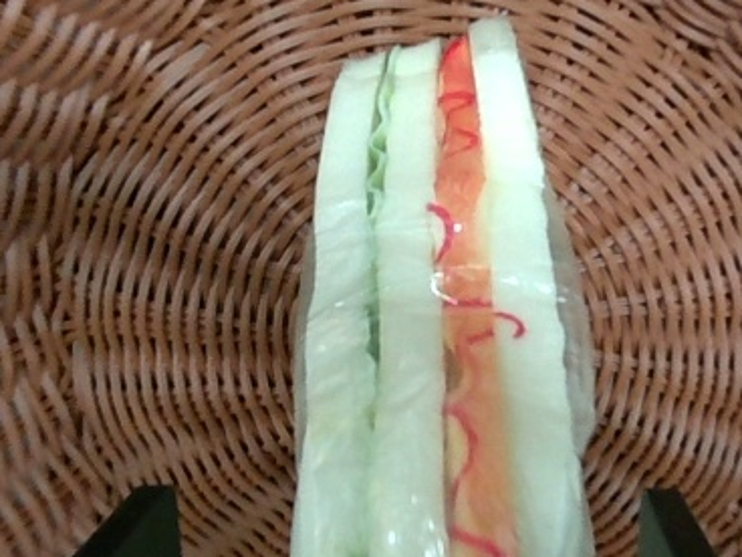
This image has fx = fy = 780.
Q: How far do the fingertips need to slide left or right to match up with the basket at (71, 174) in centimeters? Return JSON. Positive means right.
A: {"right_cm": -10.2}
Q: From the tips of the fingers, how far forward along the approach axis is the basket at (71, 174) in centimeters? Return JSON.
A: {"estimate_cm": 7.0}
